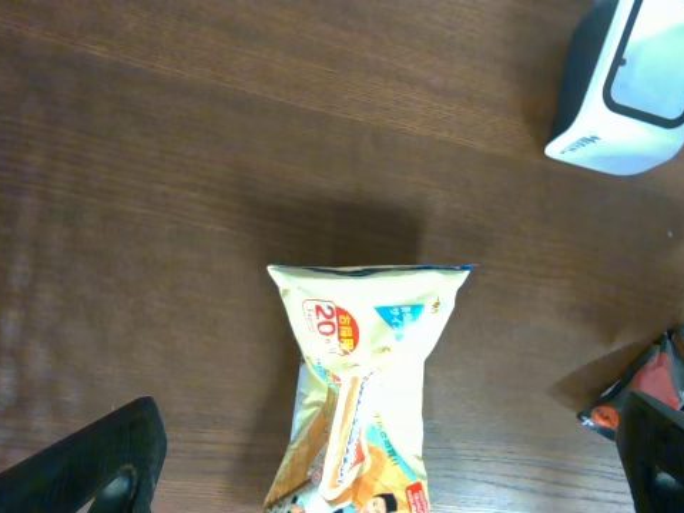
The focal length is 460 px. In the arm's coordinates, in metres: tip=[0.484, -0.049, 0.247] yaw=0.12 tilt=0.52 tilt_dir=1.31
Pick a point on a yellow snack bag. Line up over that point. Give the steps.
Yellow snack bag: pixel (369, 312)
Where the gripper would land: (328, 321)
Offset right in the picture ≈ 0.026 m
Offset up in the picture ≈ 0.004 m
Picture right, in the arm's axes = (cos(yaw), sin(yaw)) = (cos(0.12), sin(0.12)) = (0.993, 0.120)
Picture up, in the arm's axes = (-sin(yaw), cos(yaw)) = (-0.120, 0.993)
Move = offset right * picture right + offset up * picture up = 0.026 * (0.993, 0.120) + 0.004 * (-0.120, 0.993) = (0.025, 0.007) m
Goal = tip + move = (0.484, -0.049) + (0.025, 0.007) = (0.509, -0.042) m
Length of the move = sqrt(0.025^2 + 0.007^2) = 0.026 m
Lined up already (within 0.02 m)? 0.026 >= 0.02, so no
